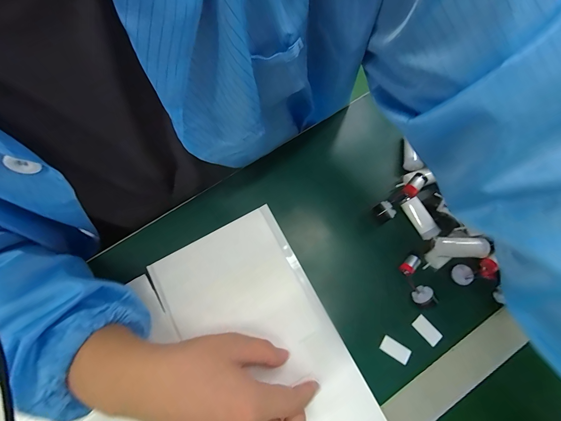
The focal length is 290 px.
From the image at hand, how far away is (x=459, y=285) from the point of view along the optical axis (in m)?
0.31

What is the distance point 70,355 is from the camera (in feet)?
0.73

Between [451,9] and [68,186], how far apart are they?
0.907 ft

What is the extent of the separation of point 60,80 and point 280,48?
5.09 inches

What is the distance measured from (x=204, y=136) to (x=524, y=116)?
0.21 metres

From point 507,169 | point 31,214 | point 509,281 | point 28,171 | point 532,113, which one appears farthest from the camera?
point 31,214

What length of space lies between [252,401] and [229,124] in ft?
0.70

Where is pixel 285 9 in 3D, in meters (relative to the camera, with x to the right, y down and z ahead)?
(0.003, -0.111, 0.160)

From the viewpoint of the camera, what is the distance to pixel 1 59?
14.9 centimetres

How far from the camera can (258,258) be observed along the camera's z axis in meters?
0.33

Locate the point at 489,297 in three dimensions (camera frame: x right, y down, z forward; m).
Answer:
(0.231, 0.097, 0.322)

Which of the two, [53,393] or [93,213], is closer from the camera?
[53,393]

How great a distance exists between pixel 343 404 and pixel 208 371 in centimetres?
14.5

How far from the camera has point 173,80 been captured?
0.17 m

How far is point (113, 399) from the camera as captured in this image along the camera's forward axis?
219 mm

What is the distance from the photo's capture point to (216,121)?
0.23 meters

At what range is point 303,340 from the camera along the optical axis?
0.30m

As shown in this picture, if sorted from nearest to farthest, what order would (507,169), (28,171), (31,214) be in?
1. (507,169)
2. (28,171)
3. (31,214)

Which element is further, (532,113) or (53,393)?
(53,393)

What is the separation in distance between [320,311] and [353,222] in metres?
0.13

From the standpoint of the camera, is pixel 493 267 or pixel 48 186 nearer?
pixel 48 186

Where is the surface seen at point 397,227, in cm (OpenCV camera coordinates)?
(13.9, 2.0, 34.5)

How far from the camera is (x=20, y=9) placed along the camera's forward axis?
0.13 metres
